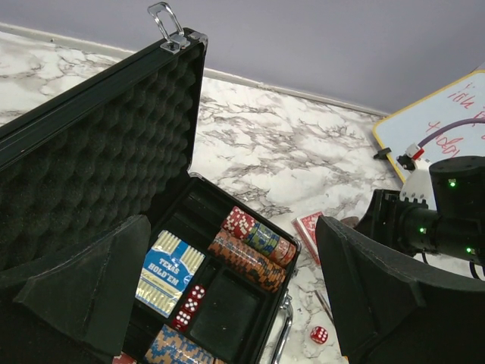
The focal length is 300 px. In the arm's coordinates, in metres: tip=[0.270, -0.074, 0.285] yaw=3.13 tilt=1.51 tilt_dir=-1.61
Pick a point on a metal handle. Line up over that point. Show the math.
Metal handle: pixel (285, 307)
Where the gripper would land: (153, 323)
Error right in the image ≈ 0.168 m
Error up in the image ≈ 0.032 m
Image right, in the arm's axes = (cos(yaw), sin(yaw)) = (cos(3.13), sin(3.13)) = (-1.000, 0.012)
Image up, in the arm's axes = (-sin(yaw), cos(yaw)) = (-0.012, -1.000)
Move = error right * image right + error up * image up = 0.168 * (-1.000, 0.012) + 0.032 * (-0.012, -1.000) = (-0.168, -0.030) m
New position = tip + move = (0.270, -0.074) + (-0.168, -0.030) = (0.102, -0.104) m
Distance to move = sqrt((-0.168)^2 + (-0.030)^2) = 0.171 m
Lined up to begin with (within 0.02 m)? 0.171 >= 0.02, so no
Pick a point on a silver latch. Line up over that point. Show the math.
Silver latch: pixel (177, 42)
Where the gripper would land: (153, 323)
Error right in the image ≈ -0.047 m (measured in the arm's xy plane; from this camera angle, the point appears right of the landing spot)
Error up in the image ≈ 0.183 m
Image right, in the arm's axes = (cos(yaw), sin(yaw)) = (cos(3.13), sin(3.13)) = (-1.000, 0.012)
Image up, in the arm's axes = (-sin(yaw), cos(yaw)) = (-0.012, -1.000)
Move = error right * image right + error up * image up = -0.047 * (-1.000, 0.012) + 0.183 * (-0.012, -1.000) = (0.045, -0.184) m
New position = tip + move = (0.270, -0.074) + (0.045, -0.184) = (0.315, -0.258) m
Distance to move = sqrt(0.045^2 + (-0.184)^2) = 0.189 m
Lined up to begin with (within 0.02 m)? 0.189 >= 0.02, so no
